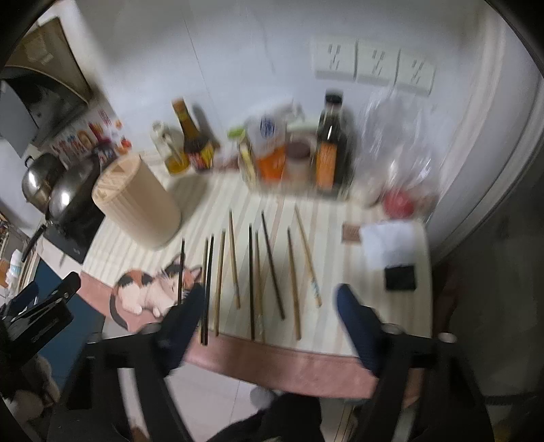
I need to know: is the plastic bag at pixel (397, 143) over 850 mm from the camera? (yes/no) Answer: no
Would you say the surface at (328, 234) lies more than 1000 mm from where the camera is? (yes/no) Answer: no
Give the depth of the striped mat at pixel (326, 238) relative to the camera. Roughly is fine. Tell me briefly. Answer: 438 mm or so.
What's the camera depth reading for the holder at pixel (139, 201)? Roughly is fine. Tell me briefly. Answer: I'd say 368 mm.
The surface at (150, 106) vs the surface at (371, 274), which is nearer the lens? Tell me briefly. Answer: That would be the surface at (371, 274).
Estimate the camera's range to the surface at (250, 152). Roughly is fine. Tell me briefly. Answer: Somewhere near 426 mm.
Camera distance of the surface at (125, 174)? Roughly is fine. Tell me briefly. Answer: I'd say 345 mm.
